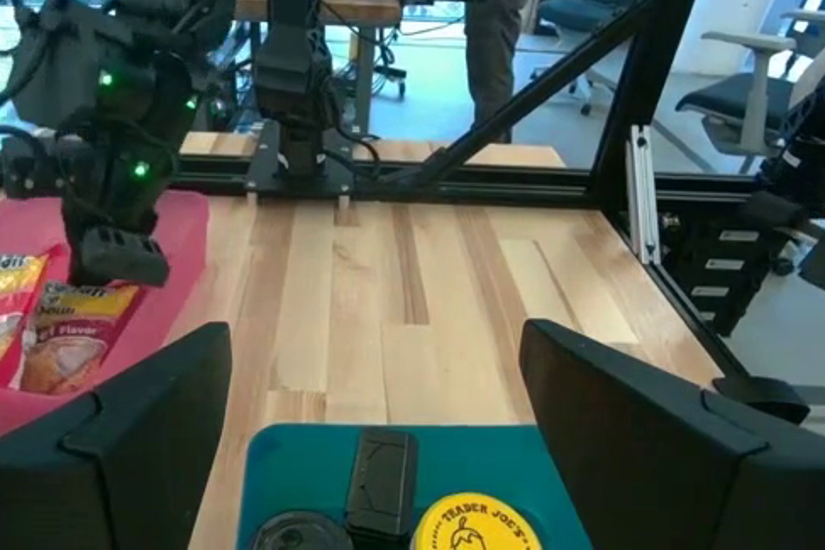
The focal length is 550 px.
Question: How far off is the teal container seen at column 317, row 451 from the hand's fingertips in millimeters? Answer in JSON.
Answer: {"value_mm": 219}

